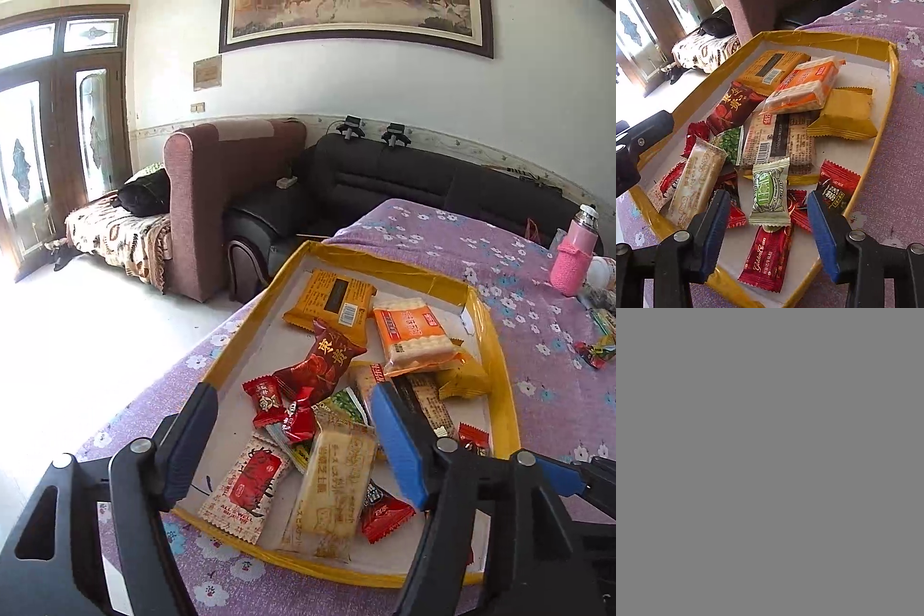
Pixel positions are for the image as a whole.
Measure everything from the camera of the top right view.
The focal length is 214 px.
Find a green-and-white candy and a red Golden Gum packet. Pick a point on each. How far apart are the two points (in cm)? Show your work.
Green-and-white candy: pixel (770, 193), depth ≈ 15.7 cm
Red Golden Gum packet: pixel (767, 255), depth ≈ 14.5 cm
Difference across the image ≈ 4.7 cm
Depth difference = 15.7 − 14.5 = 1.2 cm
Distance = √(difference across the image² + depth difference²) = √(4.7² + 1.2²) = 4.9 cm
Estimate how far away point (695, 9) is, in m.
2.667
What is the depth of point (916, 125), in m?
0.187
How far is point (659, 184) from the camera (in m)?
0.221
